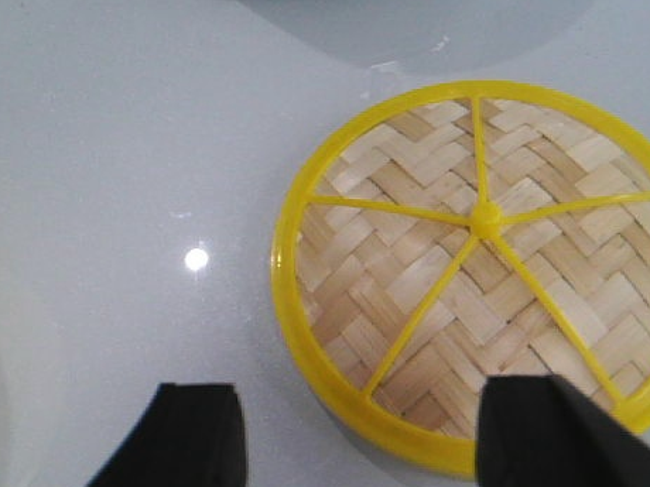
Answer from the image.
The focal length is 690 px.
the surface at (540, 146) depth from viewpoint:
14.3 inches
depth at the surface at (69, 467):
13.6 inches
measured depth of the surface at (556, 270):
12.7 inches
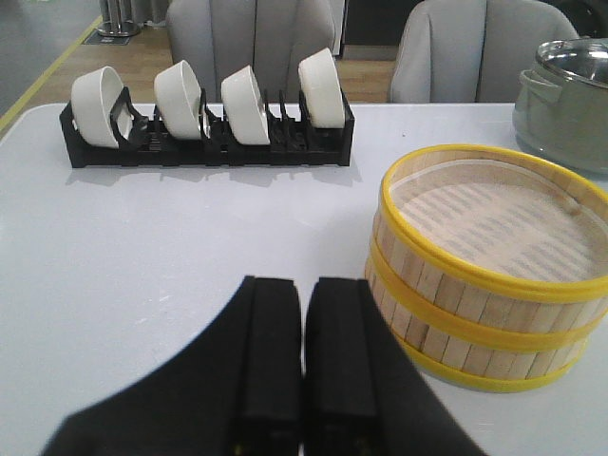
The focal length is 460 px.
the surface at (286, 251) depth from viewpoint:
21.5 inches
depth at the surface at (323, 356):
3.3 inches
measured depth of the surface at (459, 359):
15.7 inches
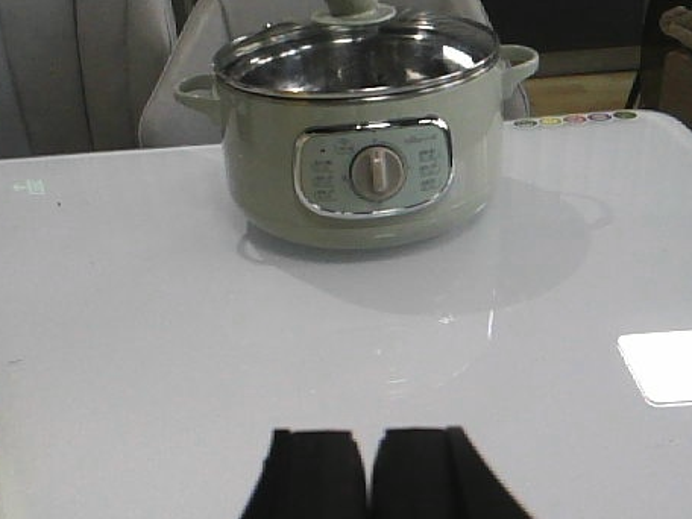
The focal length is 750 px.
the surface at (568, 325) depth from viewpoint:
20.2 inches
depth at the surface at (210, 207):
28.5 inches
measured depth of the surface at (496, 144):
24.7 inches
